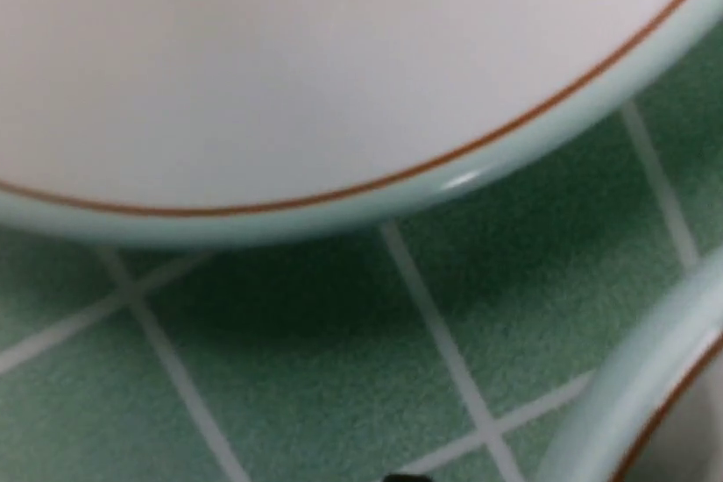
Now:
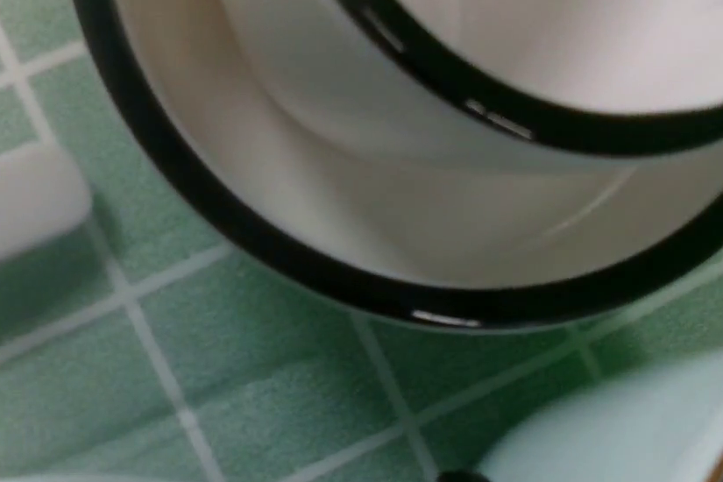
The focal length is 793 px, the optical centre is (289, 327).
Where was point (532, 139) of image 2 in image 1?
moved
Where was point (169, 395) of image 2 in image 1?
out of view
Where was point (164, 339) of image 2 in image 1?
out of view
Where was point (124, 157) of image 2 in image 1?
out of view
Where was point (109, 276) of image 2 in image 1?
out of view
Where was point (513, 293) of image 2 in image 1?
moved
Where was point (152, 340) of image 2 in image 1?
out of view
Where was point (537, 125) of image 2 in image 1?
moved
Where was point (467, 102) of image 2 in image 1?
moved
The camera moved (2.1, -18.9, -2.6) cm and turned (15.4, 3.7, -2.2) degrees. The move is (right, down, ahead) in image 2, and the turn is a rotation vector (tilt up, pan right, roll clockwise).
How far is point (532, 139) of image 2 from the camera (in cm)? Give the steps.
In image 1: it moved, so can't triangulate
Depth by eye ~ 7.9 cm
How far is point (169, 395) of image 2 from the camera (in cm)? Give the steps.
In image 1: out of view, so can't triangulate
Depth by eye ~ 15.4 cm
